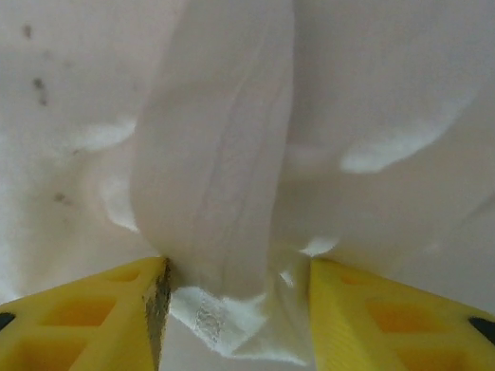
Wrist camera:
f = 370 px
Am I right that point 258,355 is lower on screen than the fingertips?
yes
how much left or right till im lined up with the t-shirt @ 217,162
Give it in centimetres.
0.5 cm to the left
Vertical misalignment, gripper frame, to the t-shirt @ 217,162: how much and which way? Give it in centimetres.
3.1 cm up
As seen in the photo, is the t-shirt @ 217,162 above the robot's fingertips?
yes
